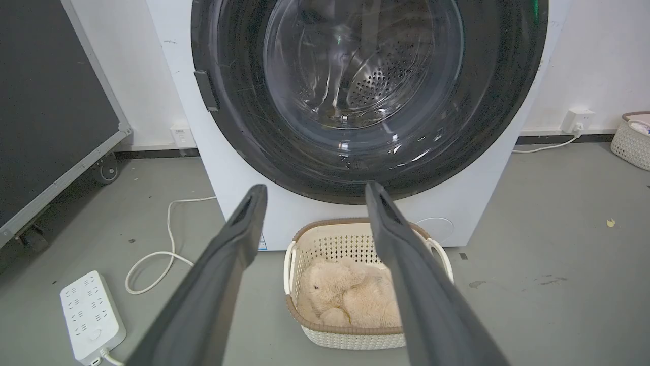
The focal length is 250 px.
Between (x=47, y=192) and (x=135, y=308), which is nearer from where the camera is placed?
(x=135, y=308)

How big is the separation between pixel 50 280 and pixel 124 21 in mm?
853

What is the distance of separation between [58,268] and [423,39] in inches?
43.57

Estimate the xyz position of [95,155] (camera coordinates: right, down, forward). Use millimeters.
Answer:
(-852, -78, 901)

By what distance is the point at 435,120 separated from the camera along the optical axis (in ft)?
1.401

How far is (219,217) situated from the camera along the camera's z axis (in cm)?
81.7

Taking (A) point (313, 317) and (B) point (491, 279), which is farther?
(B) point (491, 279)

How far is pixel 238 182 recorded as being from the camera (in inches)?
20.49

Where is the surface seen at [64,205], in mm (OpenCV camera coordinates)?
(-1016, 114, 931)

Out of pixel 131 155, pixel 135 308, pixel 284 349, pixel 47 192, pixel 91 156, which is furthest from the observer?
pixel 131 155

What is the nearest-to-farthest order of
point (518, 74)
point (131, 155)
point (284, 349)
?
1. point (518, 74)
2. point (284, 349)
3. point (131, 155)

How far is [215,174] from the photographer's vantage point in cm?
50.9

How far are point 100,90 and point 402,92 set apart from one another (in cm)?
112.4

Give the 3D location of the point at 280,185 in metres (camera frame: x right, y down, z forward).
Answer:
(-0.082, 0.018, 0.478)

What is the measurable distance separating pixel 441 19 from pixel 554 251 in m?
0.694

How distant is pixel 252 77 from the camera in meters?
0.395

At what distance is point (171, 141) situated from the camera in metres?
1.112

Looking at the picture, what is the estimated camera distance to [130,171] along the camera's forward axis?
109.0 centimetres

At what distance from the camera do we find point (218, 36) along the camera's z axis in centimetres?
34.1

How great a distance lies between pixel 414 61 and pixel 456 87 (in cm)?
8.2

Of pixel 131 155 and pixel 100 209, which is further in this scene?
pixel 131 155

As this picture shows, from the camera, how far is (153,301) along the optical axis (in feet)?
1.969

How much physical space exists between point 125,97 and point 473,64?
121.6 centimetres
